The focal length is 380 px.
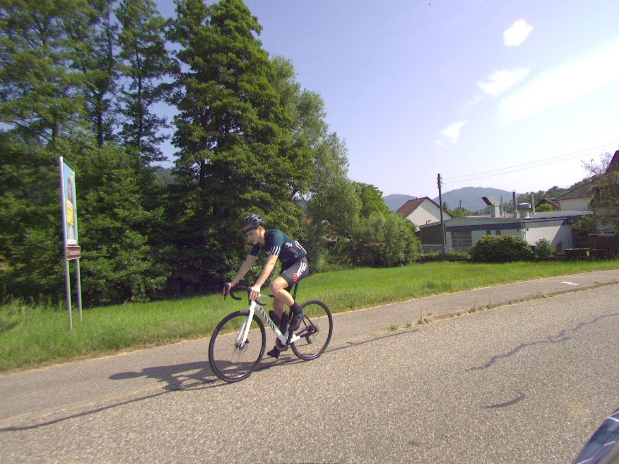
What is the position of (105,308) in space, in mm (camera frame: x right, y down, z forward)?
(-10363, 3731, 19614)

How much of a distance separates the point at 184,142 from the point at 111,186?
6.13 meters

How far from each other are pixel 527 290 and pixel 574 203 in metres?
71.9

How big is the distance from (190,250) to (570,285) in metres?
20.5

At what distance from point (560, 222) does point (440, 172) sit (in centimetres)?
1426

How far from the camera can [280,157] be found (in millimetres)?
25861

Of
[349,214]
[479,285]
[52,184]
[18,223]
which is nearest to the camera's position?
[479,285]

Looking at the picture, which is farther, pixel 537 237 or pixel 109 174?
pixel 537 237

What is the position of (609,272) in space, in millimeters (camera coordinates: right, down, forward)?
(10029, 1282, 12802)

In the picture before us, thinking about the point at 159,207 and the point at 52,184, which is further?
the point at 159,207

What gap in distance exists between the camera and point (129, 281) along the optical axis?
21516mm

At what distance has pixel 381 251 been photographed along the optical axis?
4286 cm

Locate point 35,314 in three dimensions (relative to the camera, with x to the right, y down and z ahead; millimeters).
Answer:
(-13693, 3940, 19293)

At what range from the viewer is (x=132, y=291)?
2130 centimetres

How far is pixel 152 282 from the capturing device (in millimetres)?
21836

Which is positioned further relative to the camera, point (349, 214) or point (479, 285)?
point (349, 214)

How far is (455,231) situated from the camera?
53.5 m

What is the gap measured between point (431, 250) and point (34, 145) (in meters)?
41.2

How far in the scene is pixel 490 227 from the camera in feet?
151

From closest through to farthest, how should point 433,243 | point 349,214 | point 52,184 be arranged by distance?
1. point 52,184
2. point 349,214
3. point 433,243

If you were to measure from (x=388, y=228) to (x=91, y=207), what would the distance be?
30818 millimetres

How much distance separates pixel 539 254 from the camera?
120 ft

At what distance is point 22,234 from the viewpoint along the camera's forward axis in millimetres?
20454
